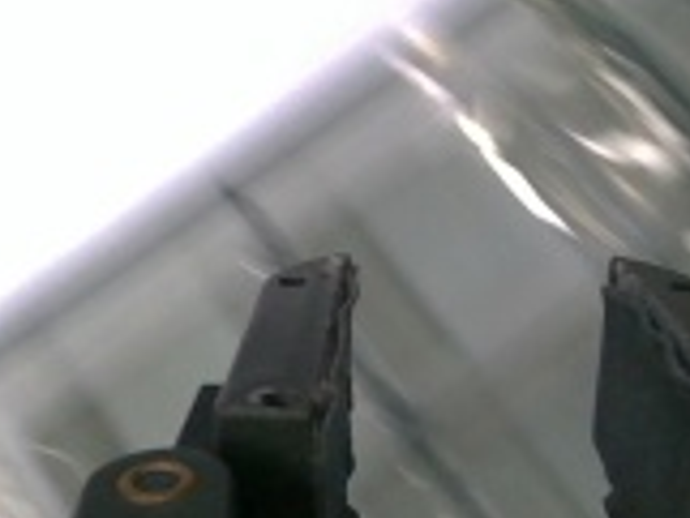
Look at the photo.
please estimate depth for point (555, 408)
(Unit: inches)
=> 7
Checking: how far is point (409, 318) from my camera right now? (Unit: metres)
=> 0.19
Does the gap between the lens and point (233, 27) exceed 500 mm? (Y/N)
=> N
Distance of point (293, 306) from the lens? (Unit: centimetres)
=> 9
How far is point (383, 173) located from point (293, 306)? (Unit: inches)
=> 4
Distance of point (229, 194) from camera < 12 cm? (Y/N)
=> N
